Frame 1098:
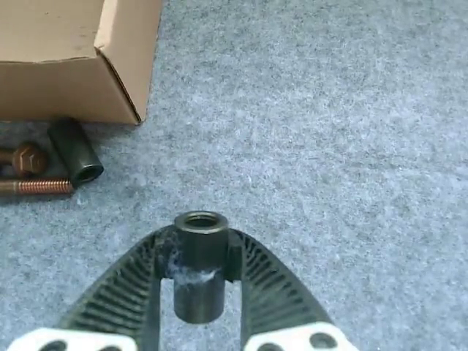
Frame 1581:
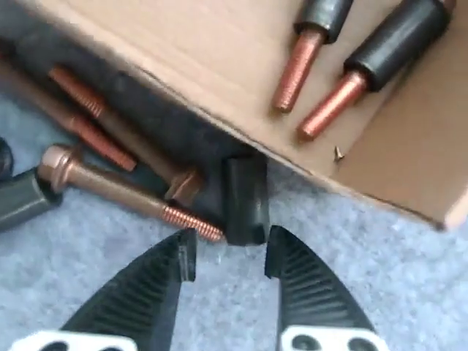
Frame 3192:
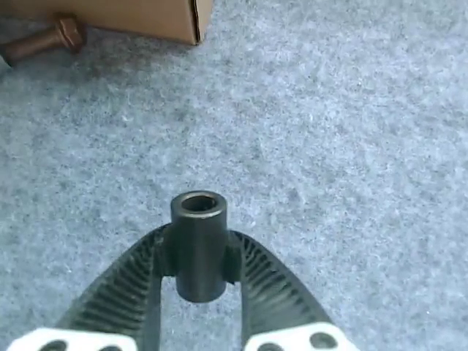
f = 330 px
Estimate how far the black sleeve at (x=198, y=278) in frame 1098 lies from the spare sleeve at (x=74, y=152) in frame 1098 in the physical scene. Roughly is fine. 11 centimeters
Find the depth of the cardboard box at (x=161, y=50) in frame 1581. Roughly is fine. 13 centimeters
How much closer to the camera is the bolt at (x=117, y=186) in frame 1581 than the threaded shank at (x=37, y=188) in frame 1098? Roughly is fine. 5 centimeters
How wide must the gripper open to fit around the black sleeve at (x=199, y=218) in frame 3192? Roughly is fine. 2 centimeters
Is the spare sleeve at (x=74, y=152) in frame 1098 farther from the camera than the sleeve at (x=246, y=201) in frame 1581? yes
